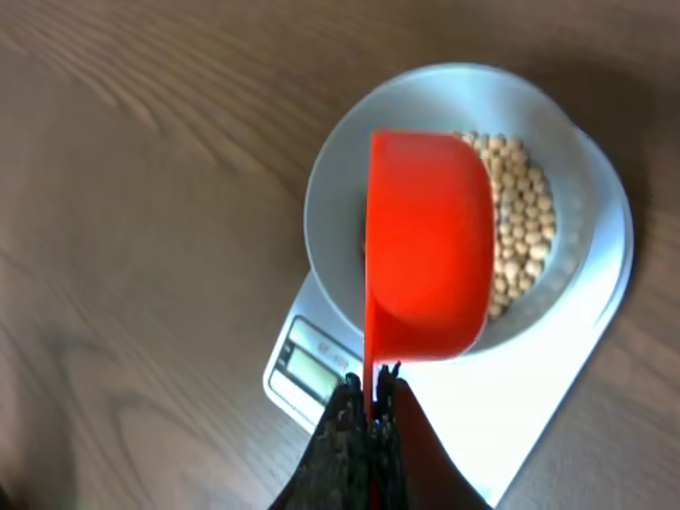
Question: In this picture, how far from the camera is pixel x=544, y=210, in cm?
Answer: 19.3

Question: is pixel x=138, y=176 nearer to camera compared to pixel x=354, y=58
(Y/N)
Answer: N

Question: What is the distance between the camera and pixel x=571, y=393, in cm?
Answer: 22.9

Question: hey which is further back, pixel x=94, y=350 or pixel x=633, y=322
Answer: pixel x=94, y=350

